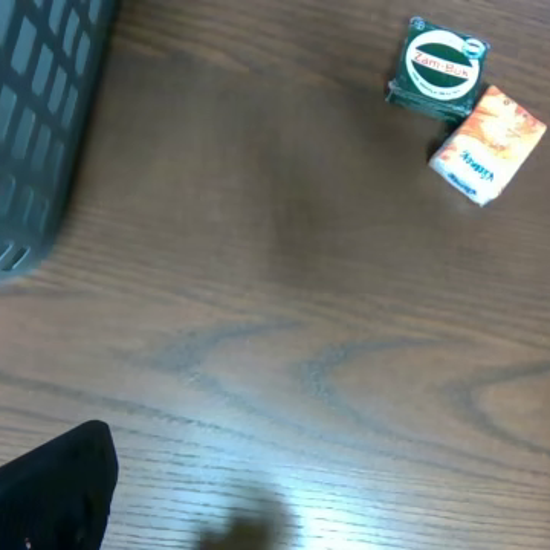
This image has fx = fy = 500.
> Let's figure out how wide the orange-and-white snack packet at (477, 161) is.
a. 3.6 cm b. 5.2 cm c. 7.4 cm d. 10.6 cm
b
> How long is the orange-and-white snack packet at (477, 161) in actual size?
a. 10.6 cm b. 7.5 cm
b
